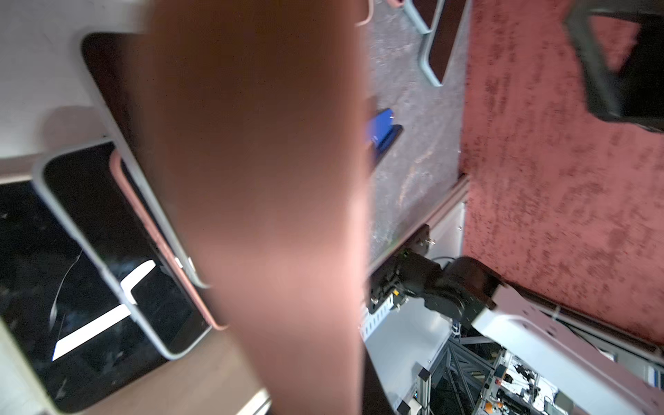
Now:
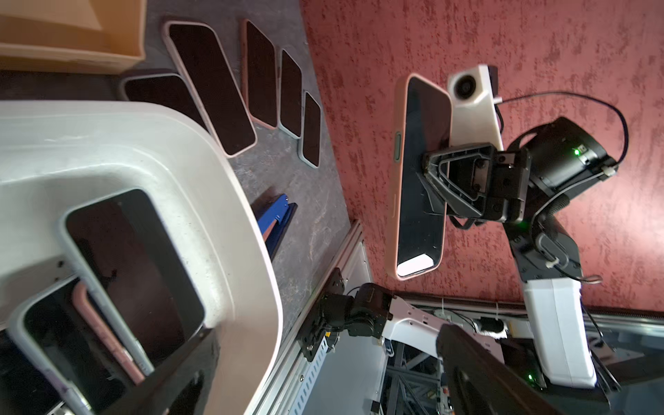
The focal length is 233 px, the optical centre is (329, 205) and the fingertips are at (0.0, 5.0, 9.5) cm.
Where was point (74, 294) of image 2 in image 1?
[111, 160]
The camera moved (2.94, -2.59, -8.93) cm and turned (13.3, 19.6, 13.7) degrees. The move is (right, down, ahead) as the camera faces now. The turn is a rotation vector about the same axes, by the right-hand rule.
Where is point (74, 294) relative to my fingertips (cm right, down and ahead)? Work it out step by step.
Same point in image 1: (111, 160)
Lens distortion: small
Without the rotation = (111, 160) rotated by (-13.3, -19.6, -13.7) degrees = (-127, 303)
Disparity in x = -127 - 74 = -201 px
Pixels from centre = -127 - 329 = -456 px
Depth = (focal length * move right - pixels from centre * move ahead) / disparity = (233 * 2.94 - (-456) * (-8.93)) / (-201) = (685.02 - 4072.08) / (-201) = -3387.06 / (-201) = 16.9 cm
Right of the camera ~ -18.6 cm
Down from the camera ~ 6.0 cm
From the fingertips = (right, down, depth) - fingertips = (-18.6, 6.0, 16.9) - (0.0, 5.0, 9.5) = (-18.6, 1.0, 7.4) cm
Is that point where the fingertips would close? no
